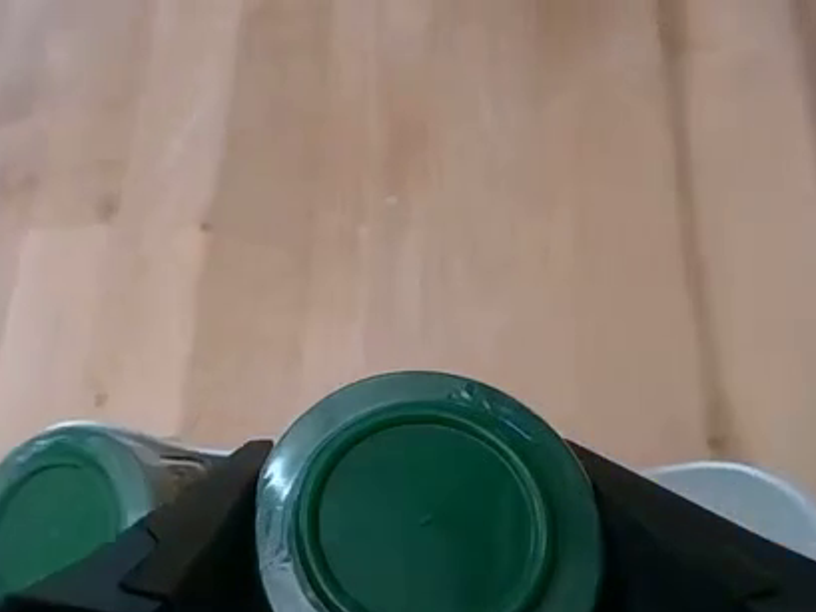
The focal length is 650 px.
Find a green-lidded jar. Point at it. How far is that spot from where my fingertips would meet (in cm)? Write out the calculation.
Where the fingertips would meet: pixel (404, 478), depth ~ 11.0 cm
Green-lidded jar: pixel (429, 527), depth ~ 8.0 cm
Forward = object depth - fingertip depth = 8.0 - 11.0 = -3.0 cm
Right of the fingertips ~ 0.0 cm
Down from the fingertips ~ 0.1 cm
Total distance = sqrt(forward**2 + right**2 + down**2) = sqrt((-3.0)**2 + 0.0**2 + 0.1**2) = 3.0 cm
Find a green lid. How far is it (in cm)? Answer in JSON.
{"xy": [66, 491], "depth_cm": 13.0}
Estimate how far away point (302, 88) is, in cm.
29.3
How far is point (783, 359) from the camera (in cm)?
21.1
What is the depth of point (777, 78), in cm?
24.4
